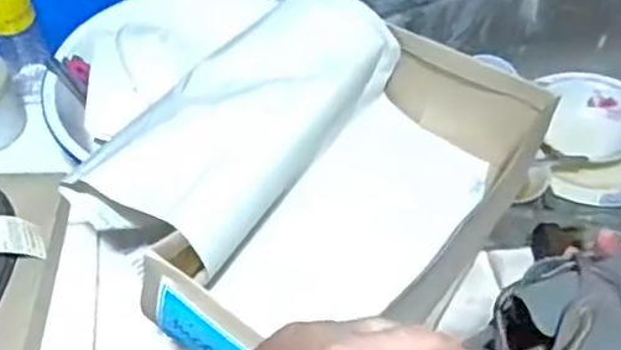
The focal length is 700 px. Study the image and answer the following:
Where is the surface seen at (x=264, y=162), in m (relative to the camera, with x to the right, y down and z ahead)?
(-0.037, -0.009, 0.553)

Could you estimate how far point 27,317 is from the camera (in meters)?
0.630

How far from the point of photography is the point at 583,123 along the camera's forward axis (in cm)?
109.7

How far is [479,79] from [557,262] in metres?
0.313

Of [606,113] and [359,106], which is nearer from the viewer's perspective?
[359,106]

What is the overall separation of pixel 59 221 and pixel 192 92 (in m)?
0.240

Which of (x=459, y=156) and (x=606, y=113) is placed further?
(x=606, y=113)

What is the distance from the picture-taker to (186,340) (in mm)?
500

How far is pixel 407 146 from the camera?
685 millimetres

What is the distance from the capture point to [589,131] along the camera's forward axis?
1.092 m

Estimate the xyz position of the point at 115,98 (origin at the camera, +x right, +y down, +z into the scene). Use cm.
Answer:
(-20.0, -7.9, 70.8)

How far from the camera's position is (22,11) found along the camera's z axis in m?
0.785

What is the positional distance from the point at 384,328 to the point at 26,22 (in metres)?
0.652

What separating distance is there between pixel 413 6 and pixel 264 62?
0.500 metres

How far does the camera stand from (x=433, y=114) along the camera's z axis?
0.698 meters

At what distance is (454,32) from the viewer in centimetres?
111.1

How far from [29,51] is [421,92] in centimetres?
47.5

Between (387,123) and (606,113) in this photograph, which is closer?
(387,123)

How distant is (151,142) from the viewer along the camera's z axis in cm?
55.2

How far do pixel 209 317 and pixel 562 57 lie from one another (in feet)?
2.854

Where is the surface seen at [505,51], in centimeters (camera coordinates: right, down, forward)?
(29.3, -18.7, 115.5)
